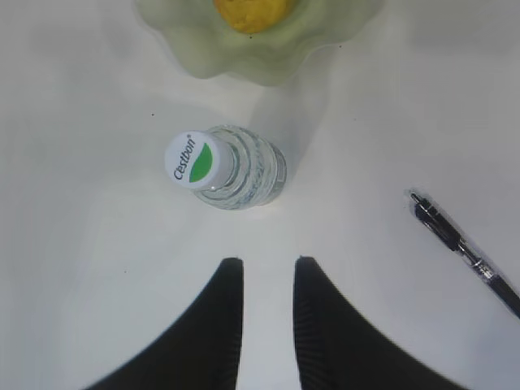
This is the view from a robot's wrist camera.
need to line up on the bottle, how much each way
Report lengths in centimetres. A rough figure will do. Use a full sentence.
In the plane perpendicular to the gripper's axis, the tool must move to align with the bottle by 2 centimetres left and 0 centimetres up.
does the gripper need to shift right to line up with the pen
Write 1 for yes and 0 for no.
1
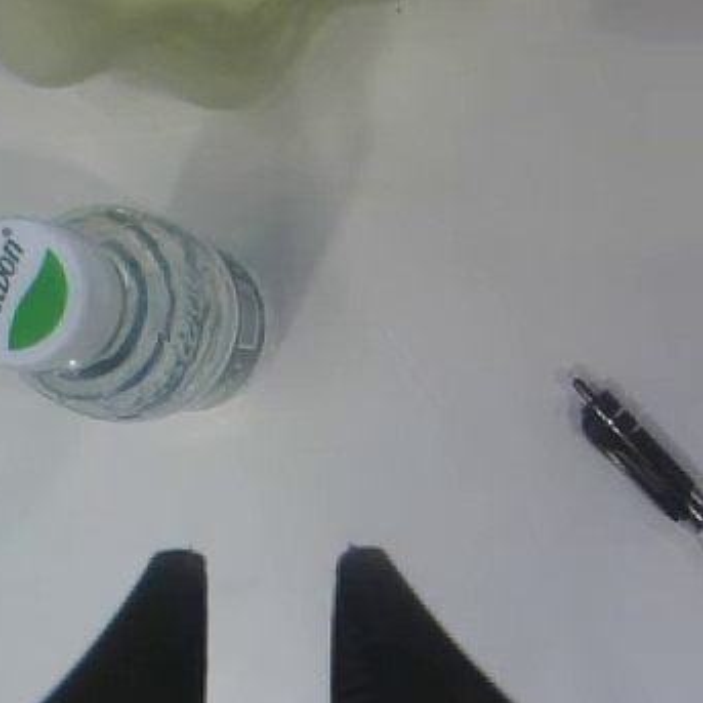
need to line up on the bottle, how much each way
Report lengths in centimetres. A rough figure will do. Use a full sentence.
In the plane perpendicular to the gripper's axis, the tool must move to align with the bottle by 3 centimetres left and 0 centimetres up.
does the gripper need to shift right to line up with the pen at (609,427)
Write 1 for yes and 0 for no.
1
